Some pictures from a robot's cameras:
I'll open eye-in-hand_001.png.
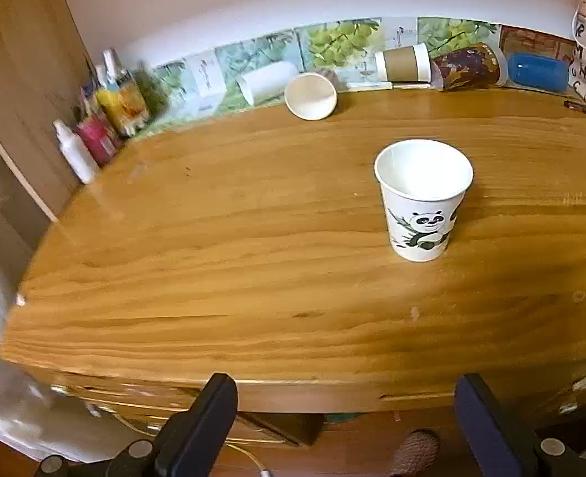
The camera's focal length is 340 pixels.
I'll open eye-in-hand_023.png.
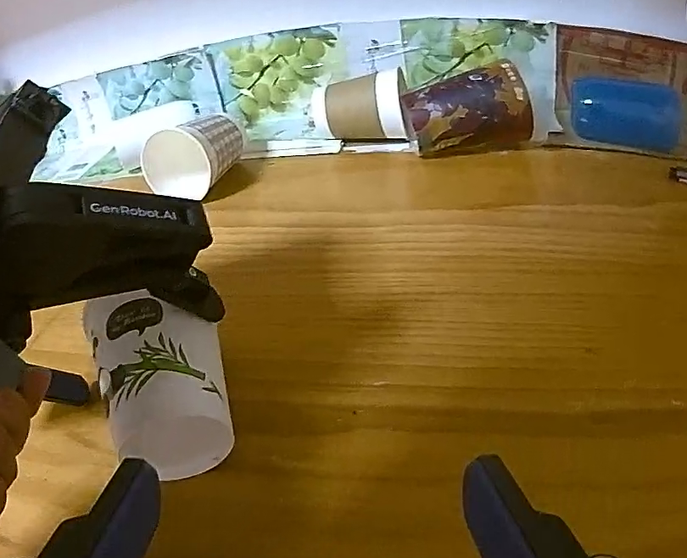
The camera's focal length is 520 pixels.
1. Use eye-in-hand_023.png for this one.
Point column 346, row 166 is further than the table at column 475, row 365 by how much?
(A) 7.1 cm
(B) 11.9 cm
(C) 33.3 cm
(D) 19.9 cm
(D)
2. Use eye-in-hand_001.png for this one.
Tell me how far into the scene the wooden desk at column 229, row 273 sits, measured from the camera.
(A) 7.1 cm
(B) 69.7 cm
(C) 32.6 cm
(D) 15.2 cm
(C)
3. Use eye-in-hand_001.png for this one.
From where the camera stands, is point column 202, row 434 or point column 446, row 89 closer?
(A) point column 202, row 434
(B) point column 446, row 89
(A)
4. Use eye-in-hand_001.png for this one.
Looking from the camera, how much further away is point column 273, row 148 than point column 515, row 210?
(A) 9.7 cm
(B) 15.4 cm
(B)
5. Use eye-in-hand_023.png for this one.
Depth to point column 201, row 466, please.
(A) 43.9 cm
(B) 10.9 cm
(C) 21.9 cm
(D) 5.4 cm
(C)
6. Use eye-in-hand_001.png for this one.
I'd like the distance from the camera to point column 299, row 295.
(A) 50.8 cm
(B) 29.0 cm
(B)
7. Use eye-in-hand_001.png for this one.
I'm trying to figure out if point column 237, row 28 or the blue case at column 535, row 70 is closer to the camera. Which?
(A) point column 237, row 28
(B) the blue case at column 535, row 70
(B)
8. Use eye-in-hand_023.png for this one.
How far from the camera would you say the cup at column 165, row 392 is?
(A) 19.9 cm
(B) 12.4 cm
(A)
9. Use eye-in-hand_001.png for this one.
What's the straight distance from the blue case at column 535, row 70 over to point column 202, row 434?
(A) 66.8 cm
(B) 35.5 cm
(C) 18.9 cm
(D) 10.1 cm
(A)
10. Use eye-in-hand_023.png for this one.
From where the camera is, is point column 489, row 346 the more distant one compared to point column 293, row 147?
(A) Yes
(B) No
(B)
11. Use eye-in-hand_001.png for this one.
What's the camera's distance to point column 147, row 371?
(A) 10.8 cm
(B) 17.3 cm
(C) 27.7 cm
(C)
